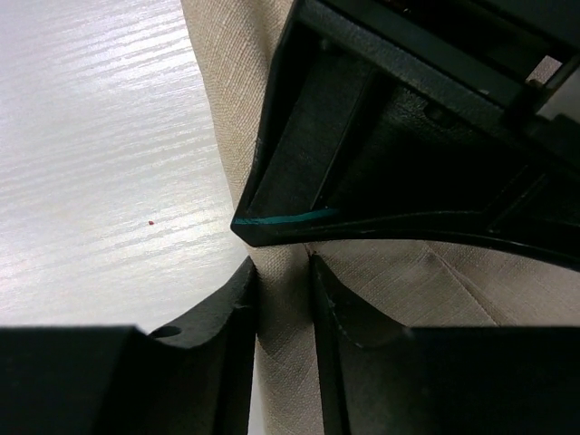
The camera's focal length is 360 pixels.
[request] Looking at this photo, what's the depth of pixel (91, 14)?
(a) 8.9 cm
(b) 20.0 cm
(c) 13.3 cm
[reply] c
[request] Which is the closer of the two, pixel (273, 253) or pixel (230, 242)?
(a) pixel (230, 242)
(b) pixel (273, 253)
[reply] b
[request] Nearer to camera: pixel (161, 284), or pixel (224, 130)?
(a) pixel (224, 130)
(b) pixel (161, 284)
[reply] a
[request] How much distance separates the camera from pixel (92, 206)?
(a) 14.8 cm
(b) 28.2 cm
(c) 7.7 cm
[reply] a
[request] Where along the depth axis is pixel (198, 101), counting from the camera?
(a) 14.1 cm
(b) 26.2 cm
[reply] a
